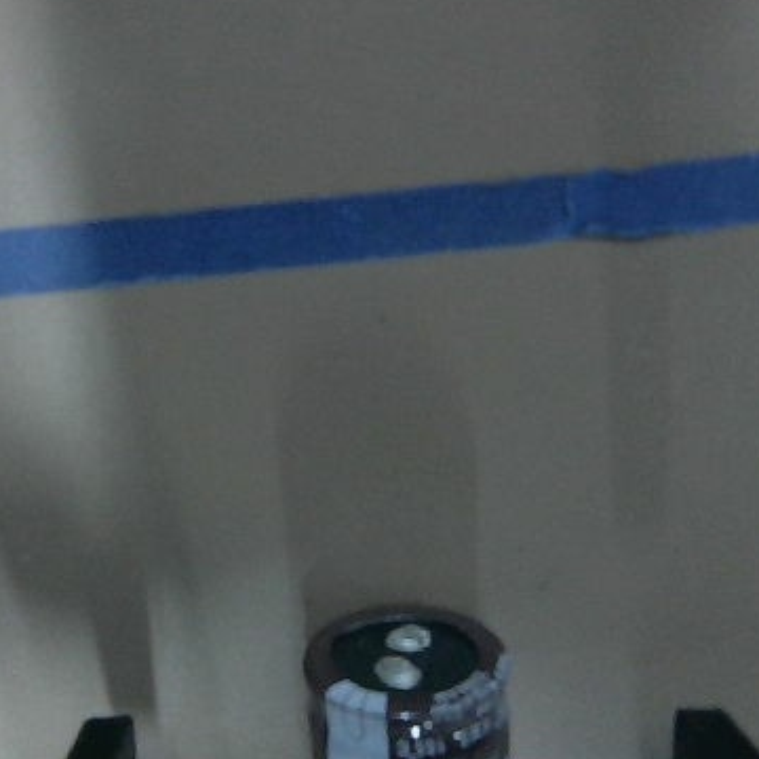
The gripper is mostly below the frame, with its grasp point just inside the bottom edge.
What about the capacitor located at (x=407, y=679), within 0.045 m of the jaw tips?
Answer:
yes
